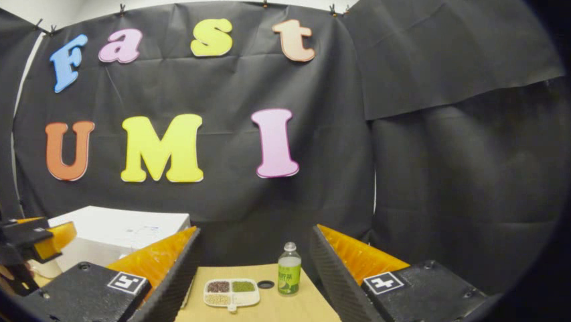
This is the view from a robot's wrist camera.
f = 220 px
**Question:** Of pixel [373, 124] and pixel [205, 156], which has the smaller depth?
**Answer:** pixel [205, 156]

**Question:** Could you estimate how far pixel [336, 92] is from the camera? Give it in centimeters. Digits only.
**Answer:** 91.5

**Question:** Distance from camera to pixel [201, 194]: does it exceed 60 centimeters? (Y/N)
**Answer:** Y

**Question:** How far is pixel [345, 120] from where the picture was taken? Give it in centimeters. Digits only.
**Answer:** 92.1

